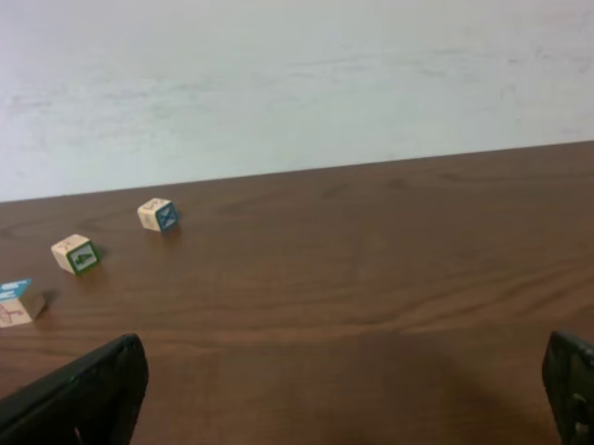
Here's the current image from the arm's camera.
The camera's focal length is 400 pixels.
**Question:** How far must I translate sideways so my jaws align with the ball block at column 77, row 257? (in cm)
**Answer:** left: 28

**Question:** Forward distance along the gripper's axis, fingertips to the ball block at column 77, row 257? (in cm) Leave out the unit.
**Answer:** 30

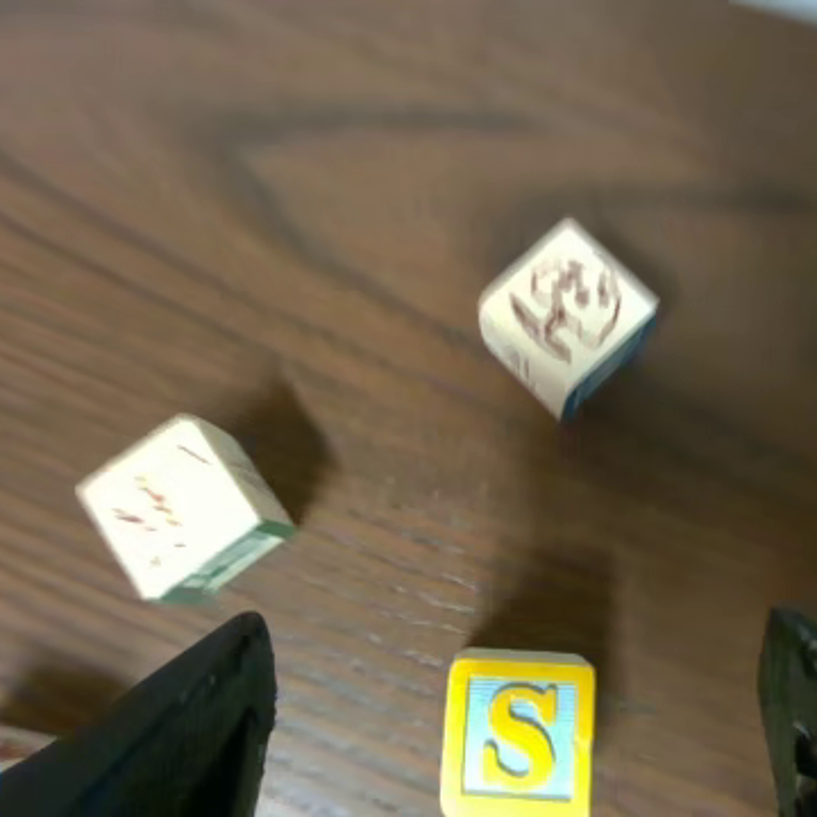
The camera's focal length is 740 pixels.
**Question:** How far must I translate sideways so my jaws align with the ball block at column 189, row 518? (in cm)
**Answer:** left: 7

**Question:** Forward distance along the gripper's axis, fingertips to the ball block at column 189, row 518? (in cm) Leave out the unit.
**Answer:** 6

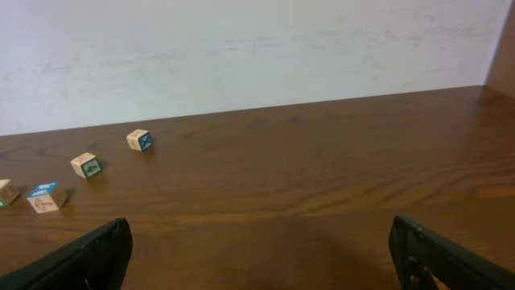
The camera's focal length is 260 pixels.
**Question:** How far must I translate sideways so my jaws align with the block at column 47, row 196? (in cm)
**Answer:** left: 29

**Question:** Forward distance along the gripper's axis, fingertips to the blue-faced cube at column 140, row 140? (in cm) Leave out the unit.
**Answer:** 37

